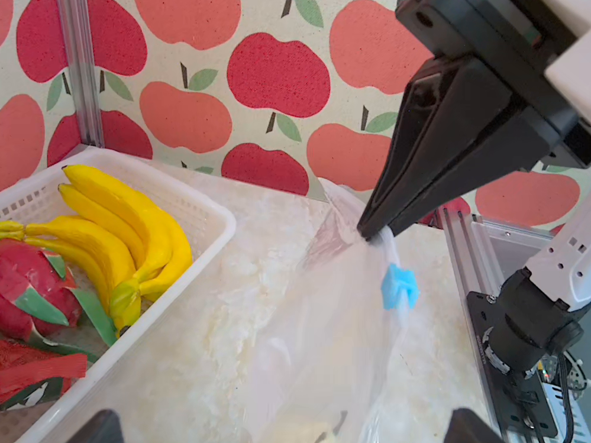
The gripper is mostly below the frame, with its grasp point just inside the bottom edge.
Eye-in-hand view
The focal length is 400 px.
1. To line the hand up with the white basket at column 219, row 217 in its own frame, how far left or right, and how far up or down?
left by 0.092 m, down by 0.169 m
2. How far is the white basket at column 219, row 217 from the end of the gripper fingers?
0.447 m
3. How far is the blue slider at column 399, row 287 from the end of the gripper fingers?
0.088 m
